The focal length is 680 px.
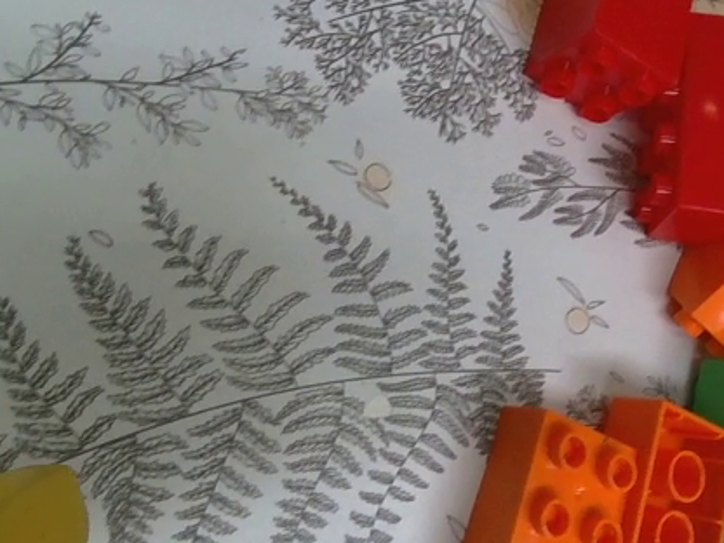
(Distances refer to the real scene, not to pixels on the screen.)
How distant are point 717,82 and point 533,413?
0.11m

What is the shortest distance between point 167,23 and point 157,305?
6.6 centimetres

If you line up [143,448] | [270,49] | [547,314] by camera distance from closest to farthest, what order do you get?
[143,448] < [270,49] < [547,314]

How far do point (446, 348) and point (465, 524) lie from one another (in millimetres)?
45

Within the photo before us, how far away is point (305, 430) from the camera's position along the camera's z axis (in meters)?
0.16

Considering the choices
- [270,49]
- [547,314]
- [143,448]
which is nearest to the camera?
[143,448]

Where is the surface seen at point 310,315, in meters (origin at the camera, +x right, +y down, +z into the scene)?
(-0.012, 0.010, 0.164)

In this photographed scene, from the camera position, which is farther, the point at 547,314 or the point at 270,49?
the point at 547,314

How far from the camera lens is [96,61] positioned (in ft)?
0.50

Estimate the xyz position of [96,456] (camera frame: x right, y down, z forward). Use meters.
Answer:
(-0.054, 0.038, 0.143)

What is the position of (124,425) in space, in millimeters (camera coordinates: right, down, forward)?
(-49, 32, 146)

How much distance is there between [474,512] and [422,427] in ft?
0.09

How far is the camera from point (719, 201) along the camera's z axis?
180mm

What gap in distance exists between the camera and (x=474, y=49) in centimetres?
19.4

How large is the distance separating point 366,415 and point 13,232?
8.8 cm

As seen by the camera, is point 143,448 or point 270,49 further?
point 270,49

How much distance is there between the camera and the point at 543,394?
0.617ft

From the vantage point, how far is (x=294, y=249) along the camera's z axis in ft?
0.54

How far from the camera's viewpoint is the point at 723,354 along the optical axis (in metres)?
0.21

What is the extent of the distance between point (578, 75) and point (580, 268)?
56 mm

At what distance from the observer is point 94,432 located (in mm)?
144

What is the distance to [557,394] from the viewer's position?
0.19m

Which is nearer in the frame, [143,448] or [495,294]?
[143,448]
